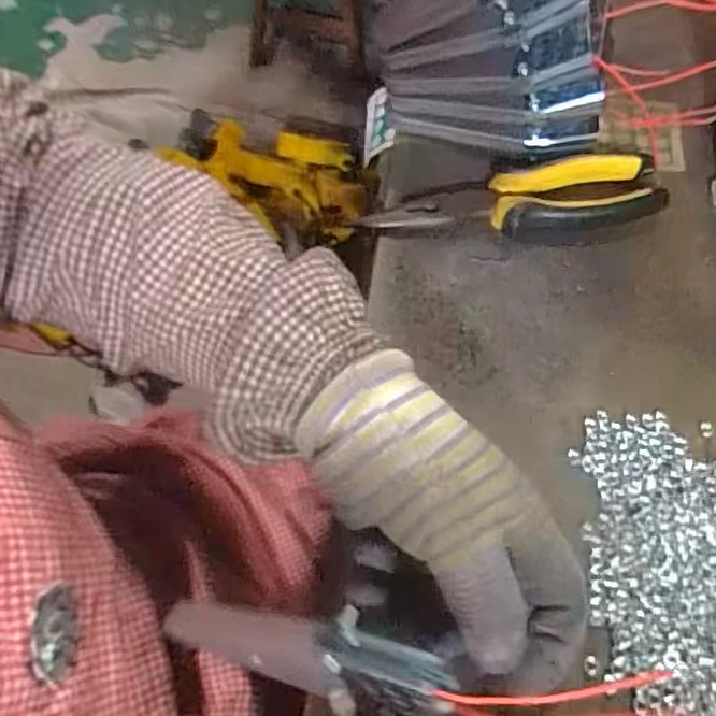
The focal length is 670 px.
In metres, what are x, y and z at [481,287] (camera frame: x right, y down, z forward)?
(0.070, -0.040, 0.377)

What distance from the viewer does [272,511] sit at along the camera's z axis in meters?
0.48

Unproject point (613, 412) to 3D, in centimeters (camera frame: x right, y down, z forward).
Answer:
(13.2, 2.8, 33.8)

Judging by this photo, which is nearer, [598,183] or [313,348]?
[313,348]

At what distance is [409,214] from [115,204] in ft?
0.55

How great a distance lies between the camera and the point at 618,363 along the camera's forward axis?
0.35m

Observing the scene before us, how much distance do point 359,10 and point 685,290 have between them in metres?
1.40

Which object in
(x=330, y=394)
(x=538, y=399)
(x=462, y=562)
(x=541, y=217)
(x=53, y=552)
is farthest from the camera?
(x=541, y=217)

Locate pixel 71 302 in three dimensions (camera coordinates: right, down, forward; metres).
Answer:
(-0.124, -0.024, 0.303)

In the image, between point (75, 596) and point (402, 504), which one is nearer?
point (402, 504)

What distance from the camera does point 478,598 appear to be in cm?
22.5

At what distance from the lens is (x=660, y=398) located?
0.34 m

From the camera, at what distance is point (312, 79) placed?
5.253 feet

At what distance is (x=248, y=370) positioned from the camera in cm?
25.1

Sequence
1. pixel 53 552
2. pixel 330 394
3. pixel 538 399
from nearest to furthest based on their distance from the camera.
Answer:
pixel 330 394 → pixel 53 552 → pixel 538 399

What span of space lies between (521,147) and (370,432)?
246 mm

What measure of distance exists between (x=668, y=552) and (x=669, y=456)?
4.8cm

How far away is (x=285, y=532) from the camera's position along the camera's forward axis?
480 mm

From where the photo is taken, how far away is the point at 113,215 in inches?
11.43

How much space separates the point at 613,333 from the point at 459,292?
3.45 inches

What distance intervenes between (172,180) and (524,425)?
8.04 inches

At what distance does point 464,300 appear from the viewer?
373mm
